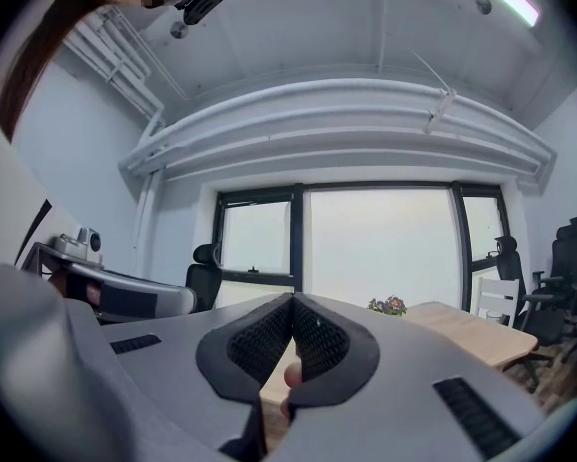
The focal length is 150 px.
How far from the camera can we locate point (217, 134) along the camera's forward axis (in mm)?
985

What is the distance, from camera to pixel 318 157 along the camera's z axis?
1118 mm

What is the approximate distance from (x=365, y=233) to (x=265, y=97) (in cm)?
128.5

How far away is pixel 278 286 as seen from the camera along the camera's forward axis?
52.61 inches

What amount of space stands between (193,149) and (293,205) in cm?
103.5

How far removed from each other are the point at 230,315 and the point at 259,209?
149.6cm

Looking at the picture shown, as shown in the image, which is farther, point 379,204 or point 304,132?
point 379,204

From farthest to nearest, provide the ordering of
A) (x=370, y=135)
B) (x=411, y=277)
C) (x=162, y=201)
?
(x=162, y=201), (x=411, y=277), (x=370, y=135)

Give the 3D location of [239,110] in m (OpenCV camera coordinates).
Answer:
(-0.310, -0.739, 0.748)

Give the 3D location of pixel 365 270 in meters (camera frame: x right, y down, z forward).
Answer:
(0.667, 0.351, 1.212)

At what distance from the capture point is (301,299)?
0.329 feet

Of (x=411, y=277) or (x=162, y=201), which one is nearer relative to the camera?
(x=411, y=277)

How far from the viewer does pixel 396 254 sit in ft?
3.809

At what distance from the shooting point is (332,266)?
1.289 meters

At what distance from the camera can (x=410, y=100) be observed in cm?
56.9

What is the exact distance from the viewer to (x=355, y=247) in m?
1.263

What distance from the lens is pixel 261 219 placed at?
4.936ft

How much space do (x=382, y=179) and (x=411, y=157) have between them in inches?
12.81

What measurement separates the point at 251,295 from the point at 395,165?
66.86 inches

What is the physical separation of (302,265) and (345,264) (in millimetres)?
380

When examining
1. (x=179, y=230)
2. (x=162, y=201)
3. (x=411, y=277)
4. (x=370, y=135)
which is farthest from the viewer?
(x=162, y=201)

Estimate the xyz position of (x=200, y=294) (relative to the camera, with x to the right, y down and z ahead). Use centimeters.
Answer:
(-64.5, 47.2, 98.7)

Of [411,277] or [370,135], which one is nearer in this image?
[370,135]
